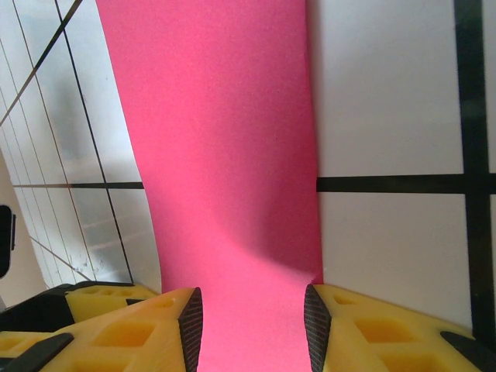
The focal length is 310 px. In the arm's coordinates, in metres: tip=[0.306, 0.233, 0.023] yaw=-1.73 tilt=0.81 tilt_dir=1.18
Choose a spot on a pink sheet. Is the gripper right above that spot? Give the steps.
Pink sheet: at (212, 73)
Going straight down, the gripper lands at: (282, 284)
Offset right in the image ≈ -0.028 m
Offset up in the image ≈ 0.067 m
Image right, in the arm's axes = (cos(yaw), sin(yaw)) = (cos(-1.73), sin(-1.73)) = (-0.159, -0.987)
Image up, in the arm's axes = (-sin(yaw), cos(yaw)) = (0.987, -0.159)
Move = offset right * image right + offset up * image up = -0.028 * (-0.159, -0.987) + 0.067 * (0.987, -0.159) = (0.071, 0.017) m
New position = tip + move = (0.306, 0.233) + (0.071, 0.017) = (0.377, 0.250) m
Length of the move = sqrt(0.071^2 + 0.017^2) = 0.073 m
Lined up (within 0.02 m)? 0.073 >= 0.02, so no
